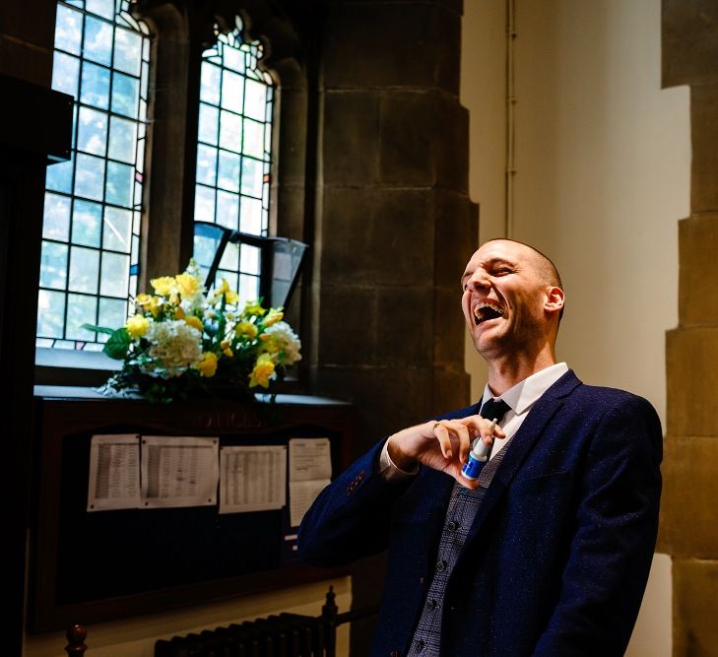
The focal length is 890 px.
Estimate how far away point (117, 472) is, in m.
2.723
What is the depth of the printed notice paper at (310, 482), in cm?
341.0
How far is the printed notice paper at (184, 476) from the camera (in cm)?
291.6
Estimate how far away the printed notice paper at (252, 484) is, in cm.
318.2
